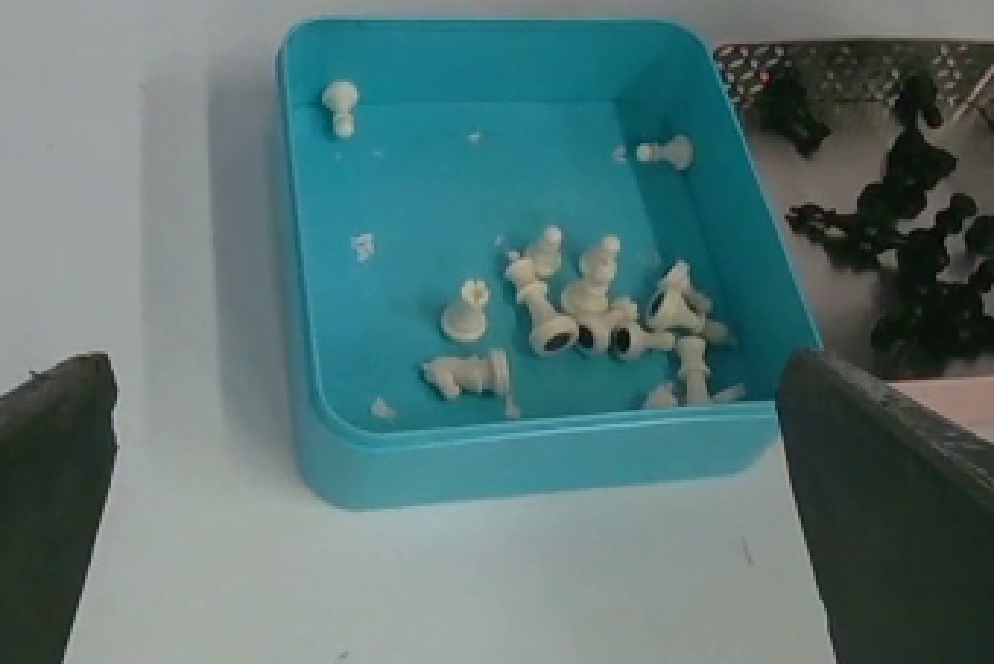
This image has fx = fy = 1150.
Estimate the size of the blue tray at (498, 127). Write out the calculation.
Real span ≈ 18.9 cm
Opposite edges: (288, 267), (782, 243)
Span in pixels = √((782 − 288)² + (267 − 243)²) = 495 px
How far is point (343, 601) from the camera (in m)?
0.386
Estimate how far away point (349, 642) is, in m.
0.379
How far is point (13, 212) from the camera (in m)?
0.450
